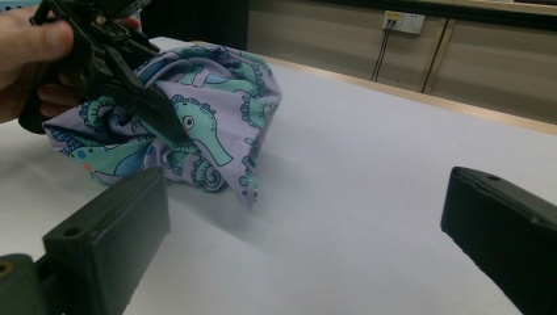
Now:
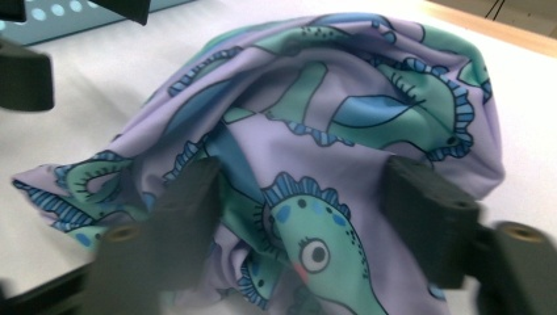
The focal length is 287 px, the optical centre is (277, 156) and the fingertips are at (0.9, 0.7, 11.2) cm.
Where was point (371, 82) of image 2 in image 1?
[222, 72]
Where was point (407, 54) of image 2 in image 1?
[234, 59]
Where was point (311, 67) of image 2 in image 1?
[196, 66]
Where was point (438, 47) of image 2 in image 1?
[247, 59]
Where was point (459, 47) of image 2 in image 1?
[256, 59]
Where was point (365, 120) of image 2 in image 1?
[217, 80]
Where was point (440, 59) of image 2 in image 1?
[249, 63]
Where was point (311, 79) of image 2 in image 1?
[196, 70]
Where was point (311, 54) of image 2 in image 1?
[195, 59]
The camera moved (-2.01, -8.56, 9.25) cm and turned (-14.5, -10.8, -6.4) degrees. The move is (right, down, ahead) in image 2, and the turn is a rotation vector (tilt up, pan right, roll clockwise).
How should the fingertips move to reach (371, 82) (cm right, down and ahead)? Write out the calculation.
Same point in image 1: (222, 72)
Lens distortion: small
Without the rotation = (222, 72) rotated by (14.5, 10.8, 6.4) degrees = (289, -16)
Shift in y = -16 − 82 = -98 px
Pixels from centre = -16 − 156 = -172 px
Depth = (focal length × move down − pixels from centre × move ahead) ÷ shift = (287 × (-8.56) − (-172) × 9.25) ÷ (-98) = (-2456.72 − (-1591)) ÷ (-98) = -865.72 ÷ (-98) = 8.8 cm
Right of the camera = (x − centre x) × depth ÷ focal length = (371 − 277) × 8.8 ÷ 287 = 2.9 cm
Down from the camera = (y − centre y) × depth ÷ focal length = (82 − 156) × 8.8 ÷ 287 = -2.3 cm
From the fingertips = (right, down, depth) − fingertips = (2.9, -2.3, 8.8) − (0.9, 0.7, 11.2) = (2.0, -3.0, -2.4) cm
Between the fingers? no
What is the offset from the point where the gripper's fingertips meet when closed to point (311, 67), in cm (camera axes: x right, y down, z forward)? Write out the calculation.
Same point in image 1: (196, 66)
Lens distortion: small
Without the rotation = (196, 66) rotated by (14.5, 10.8, 6.4) degrees = (262, -25)
Shift in y = -25 − 67 = -92 px
Pixels from centre = -25 − 156 = -181 px
Depth = (focal length × move down − pixels from centre × move ahead) ÷ shift = (287 × (-8.56) − (-181) × 9.25) ÷ (-92) = (-2456.72 − (-1674.25)) ÷ (-92) = -782.47 ÷ (-92) = 8.5 cm
Right of the camera = (x − centre x) × depth ÷ focal length = (311 − 277) × 8.5 ÷ 287 = 1.0 cm
Down from the camera = (y − centre y) × depth ÷ focal length = (67 − 156) × 8.5 ÷ 287 = -2.6 cm
From the fingertips = (right, down, depth) − fingertips = (1.0, -2.6, 8.5) − (0.9, 0.7, 11.2) = (0.1, -3.3, -2.7) cm
Between the fingers? no
